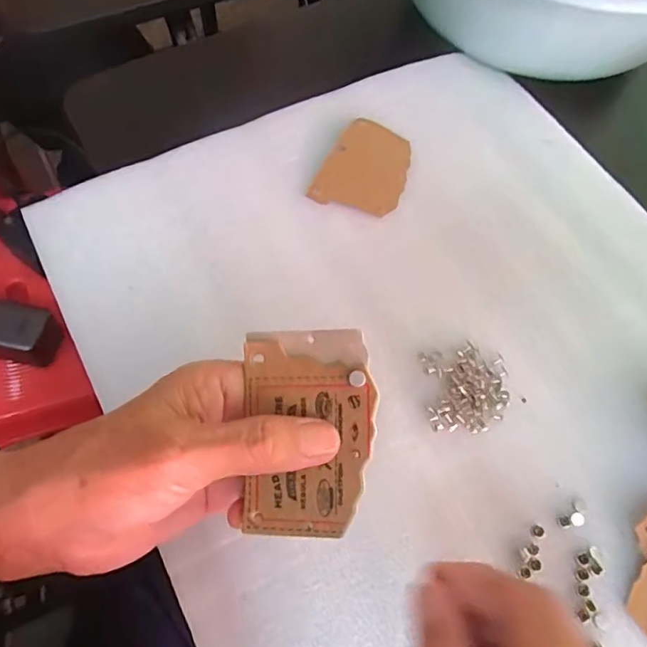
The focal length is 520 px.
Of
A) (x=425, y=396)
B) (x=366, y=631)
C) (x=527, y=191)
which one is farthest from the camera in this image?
(x=527, y=191)

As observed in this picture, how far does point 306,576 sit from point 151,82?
0.381m

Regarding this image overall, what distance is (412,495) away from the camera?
0.270m

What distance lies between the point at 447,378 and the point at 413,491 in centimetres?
6.6

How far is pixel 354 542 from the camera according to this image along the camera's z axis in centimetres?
25.9

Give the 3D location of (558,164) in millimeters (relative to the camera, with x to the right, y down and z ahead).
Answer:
(170, -115, 376)

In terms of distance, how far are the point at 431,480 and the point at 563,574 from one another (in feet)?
0.246

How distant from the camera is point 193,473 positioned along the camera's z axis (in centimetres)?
18.8

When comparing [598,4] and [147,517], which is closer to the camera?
[147,517]

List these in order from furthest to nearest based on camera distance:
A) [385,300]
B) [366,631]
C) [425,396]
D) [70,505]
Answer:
[385,300] → [425,396] → [366,631] → [70,505]

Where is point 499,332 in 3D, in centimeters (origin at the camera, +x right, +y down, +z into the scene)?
(10.5, 0.6, 31.2)

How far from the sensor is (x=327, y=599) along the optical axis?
248 millimetres

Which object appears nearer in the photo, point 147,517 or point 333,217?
point 147,517

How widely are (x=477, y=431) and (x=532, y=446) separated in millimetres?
30

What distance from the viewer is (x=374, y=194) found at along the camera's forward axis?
0.351 m

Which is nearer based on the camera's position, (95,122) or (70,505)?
(70,505)

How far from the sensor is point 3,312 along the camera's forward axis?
575 mm

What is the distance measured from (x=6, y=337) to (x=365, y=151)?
0.443 metres

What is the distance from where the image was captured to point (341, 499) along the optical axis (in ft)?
0.686

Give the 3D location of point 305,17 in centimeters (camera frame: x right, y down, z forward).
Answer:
(-1.5, -26.9, 45.6)

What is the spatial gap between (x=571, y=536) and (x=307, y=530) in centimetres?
14.3

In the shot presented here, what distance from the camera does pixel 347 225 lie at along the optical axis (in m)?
0.345

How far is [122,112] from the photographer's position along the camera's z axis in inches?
16.60
